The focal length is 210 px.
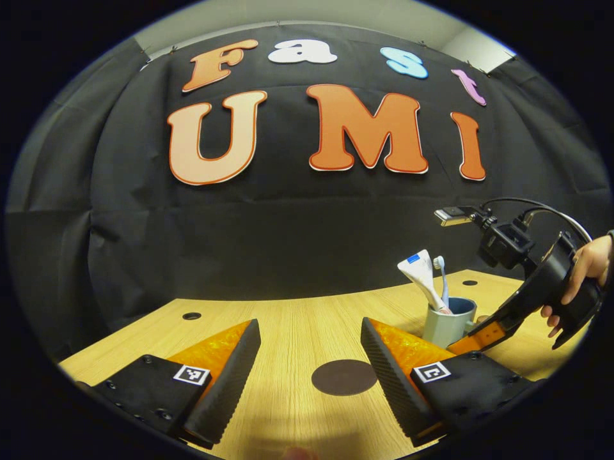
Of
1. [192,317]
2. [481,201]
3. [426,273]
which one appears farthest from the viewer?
[481,201]

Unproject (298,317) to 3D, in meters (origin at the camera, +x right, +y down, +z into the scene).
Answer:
(-0.022, 0.251, 0.475)

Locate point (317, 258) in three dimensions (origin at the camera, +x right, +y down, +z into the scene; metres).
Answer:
(0.029, 0.090, 0.564)

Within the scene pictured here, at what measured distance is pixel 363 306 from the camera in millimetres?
517

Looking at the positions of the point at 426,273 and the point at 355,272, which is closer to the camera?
the point at 426,273

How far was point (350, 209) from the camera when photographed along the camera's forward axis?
548 millimetres

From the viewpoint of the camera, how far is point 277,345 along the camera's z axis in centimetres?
34.1

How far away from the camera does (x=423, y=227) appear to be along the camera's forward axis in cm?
56.9

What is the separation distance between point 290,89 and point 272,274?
631mm

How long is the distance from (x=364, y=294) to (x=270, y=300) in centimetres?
29.2

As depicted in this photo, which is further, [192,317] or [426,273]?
[192,317]

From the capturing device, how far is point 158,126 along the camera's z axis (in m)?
0.469

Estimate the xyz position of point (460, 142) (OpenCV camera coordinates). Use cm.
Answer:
(55.9, -37.0, 52.3)

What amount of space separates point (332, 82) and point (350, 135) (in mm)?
234

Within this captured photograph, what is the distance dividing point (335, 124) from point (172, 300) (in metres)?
0.809

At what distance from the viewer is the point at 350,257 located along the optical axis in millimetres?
572

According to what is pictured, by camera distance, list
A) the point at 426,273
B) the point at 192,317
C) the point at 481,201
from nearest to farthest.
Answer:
the point at 426,273 → the point at 192,317 → the point at 481,201

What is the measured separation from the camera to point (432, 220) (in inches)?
22.23

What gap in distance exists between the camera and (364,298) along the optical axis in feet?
1.878

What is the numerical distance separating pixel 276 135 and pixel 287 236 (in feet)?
1.040

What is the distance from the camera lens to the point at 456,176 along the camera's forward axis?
1.765 ft

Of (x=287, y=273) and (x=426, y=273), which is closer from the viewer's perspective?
(x=426, y=273)

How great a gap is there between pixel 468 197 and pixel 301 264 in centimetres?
63.0
